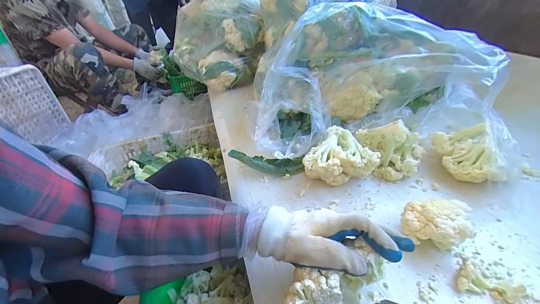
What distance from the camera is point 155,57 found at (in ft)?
4.325

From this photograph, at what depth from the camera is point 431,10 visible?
88.3 cm

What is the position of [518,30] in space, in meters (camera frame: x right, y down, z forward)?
(0.676, -0.331, 0.640)

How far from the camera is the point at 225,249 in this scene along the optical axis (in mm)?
297

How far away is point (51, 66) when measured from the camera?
1081 mm

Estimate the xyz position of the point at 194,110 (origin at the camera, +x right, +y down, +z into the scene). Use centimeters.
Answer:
(-37.1, -20.3, 114.7)

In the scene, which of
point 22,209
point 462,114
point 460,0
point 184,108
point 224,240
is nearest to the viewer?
point 22,209

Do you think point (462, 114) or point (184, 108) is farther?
point (184, 108)

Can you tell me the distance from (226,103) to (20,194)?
0.707 metres

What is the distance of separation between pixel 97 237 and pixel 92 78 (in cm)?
110.5

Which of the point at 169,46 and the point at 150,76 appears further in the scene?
the point at 169,46

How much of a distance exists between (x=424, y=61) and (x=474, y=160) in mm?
210

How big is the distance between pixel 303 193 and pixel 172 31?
5.461 ft

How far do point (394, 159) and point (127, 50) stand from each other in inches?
58.91

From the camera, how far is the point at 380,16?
512 millimetres

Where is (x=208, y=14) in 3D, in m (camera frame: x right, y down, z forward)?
(-0.233, -0.517, 0.886)

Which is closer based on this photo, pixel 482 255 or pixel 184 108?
pixel 482 255

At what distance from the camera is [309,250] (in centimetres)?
26.0

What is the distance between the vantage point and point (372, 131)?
0.496m

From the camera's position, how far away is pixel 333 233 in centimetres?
27.4

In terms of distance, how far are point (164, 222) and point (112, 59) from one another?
1.318m

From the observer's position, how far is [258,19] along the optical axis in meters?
0.851

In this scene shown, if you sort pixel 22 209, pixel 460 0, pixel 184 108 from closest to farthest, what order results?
pixel 22 209
pixel 460 0
pixel 184 108
